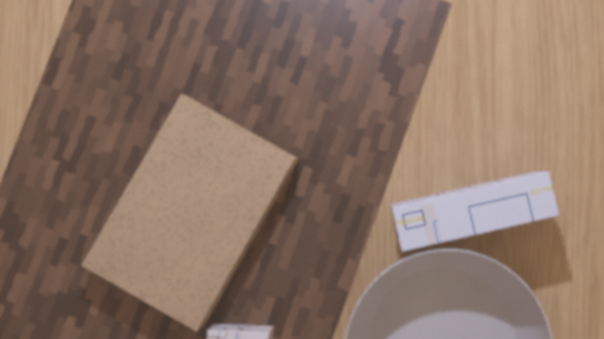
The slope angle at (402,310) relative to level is 0°.
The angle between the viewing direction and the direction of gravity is 4°.
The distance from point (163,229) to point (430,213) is 25.6 cm.
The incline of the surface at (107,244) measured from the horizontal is 0°.
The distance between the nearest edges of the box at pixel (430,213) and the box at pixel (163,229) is 10.3 cm.
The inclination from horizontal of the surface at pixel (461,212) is 0°.
